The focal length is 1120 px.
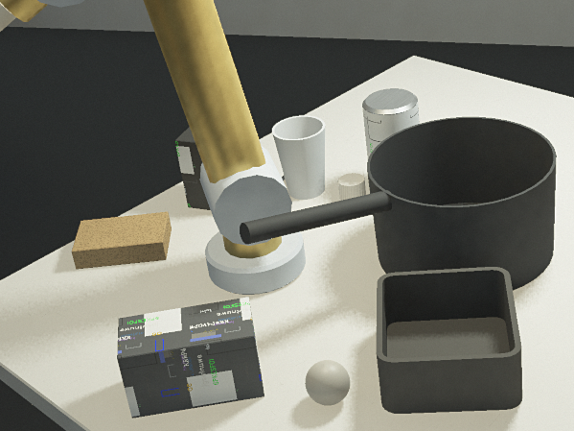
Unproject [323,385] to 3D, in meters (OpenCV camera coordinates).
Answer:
(0.034, 0.158, 1.046)

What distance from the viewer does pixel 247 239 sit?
43.13 inches

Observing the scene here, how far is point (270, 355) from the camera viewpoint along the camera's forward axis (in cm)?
114.8

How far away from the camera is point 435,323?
1.155 meters

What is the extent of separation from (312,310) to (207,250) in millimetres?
148

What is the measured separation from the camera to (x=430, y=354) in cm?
111.4

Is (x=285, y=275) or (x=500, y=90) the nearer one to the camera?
(x=285, y=275)

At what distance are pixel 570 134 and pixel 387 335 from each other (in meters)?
0.472

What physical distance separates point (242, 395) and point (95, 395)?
0.508 feet

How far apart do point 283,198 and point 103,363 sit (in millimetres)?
257

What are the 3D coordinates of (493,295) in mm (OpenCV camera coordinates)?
(208, 80, 1139)

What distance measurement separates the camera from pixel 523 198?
3.739 feet

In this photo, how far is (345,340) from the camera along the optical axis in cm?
115.5

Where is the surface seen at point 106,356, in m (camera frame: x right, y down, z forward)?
(-0.190, 0.149, 1.181)

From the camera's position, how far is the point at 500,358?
100.7 centimetres

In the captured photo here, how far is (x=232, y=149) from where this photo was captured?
1173 mm

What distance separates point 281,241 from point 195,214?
0.188 metres

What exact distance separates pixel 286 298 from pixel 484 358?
0.288 m

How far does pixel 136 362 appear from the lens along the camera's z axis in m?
1.056
